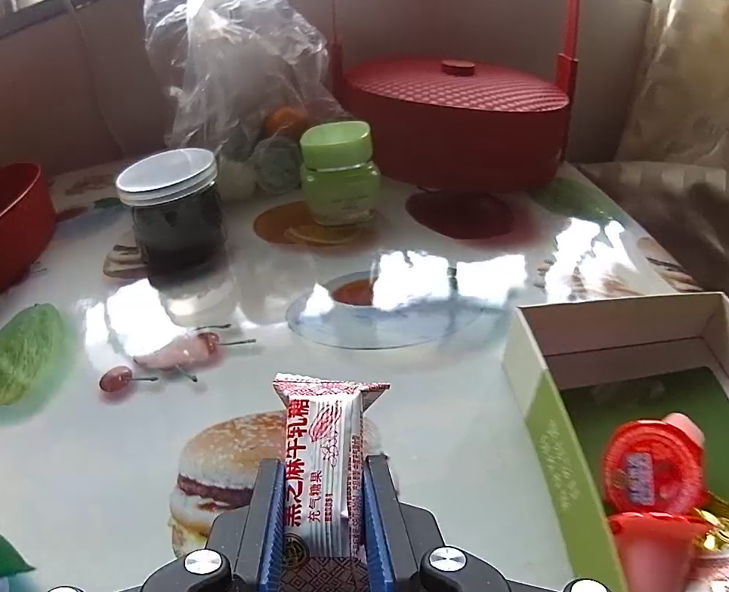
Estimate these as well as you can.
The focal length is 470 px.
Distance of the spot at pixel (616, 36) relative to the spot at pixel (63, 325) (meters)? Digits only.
0.754

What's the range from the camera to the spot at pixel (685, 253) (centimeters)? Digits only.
49.2

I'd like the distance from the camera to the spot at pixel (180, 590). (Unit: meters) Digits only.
0.062

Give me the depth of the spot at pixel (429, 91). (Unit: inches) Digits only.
14.0

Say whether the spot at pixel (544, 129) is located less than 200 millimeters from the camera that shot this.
No.

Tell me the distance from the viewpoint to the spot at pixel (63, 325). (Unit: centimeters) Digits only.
25.5

